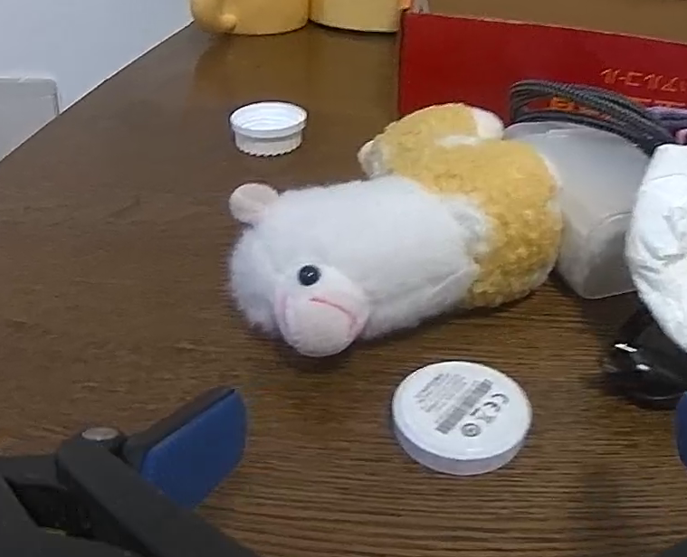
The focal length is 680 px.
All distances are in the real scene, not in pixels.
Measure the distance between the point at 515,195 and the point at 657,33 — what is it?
435 millimetres

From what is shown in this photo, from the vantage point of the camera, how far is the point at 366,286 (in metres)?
0.207

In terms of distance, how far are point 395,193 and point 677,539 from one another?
137mm

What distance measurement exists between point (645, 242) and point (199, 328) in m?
0.157

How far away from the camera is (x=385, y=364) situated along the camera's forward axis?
22.4cm

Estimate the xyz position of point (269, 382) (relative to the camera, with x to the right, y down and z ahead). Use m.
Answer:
(-0.025, 0.034, 0.217)

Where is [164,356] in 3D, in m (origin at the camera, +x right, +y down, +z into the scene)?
(-0.062, 0.027, 0.228)

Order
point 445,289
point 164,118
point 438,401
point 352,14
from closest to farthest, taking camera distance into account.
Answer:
point 438,401 < point 445,289 < point 164,118 < point 352,14

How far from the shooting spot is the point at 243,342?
0.234 meters

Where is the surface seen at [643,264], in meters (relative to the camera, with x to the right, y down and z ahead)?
(0.095, -0.004, 0.201)

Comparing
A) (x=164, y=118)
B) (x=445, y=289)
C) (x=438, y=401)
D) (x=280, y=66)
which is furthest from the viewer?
(x=280, y=66)

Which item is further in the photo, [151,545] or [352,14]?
[352,14]

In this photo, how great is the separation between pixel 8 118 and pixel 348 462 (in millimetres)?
1026

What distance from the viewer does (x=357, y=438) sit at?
198 millimetres

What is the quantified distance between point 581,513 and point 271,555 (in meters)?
0.084

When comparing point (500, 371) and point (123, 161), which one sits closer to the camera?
point (500, 371)

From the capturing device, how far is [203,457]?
0.406 feet

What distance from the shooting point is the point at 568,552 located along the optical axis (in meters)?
0.161

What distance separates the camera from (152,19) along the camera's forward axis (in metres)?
0.873

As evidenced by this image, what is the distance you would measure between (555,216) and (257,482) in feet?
0.435

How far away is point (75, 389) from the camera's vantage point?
21.4 centimetres

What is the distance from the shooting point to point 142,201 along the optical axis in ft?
1.044
